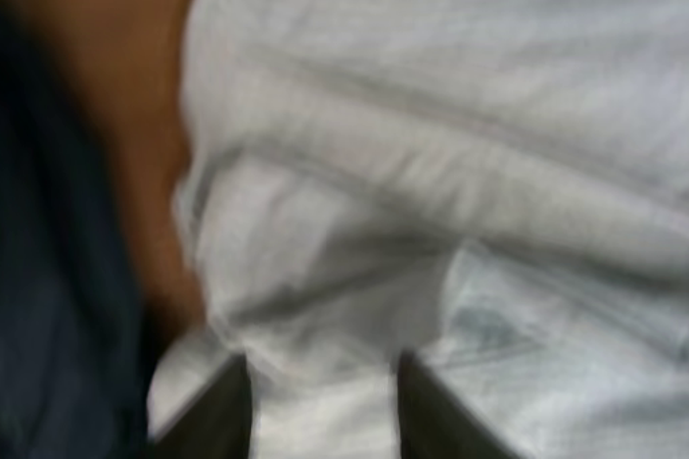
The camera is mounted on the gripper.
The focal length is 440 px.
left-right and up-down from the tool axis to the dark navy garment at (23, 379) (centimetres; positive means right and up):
[-13.4, -7.7]
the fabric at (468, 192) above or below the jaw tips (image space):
above
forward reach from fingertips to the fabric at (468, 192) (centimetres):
9.2
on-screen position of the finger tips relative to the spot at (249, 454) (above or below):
above
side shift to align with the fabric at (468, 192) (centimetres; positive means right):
5.7
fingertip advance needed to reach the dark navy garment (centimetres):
6.9
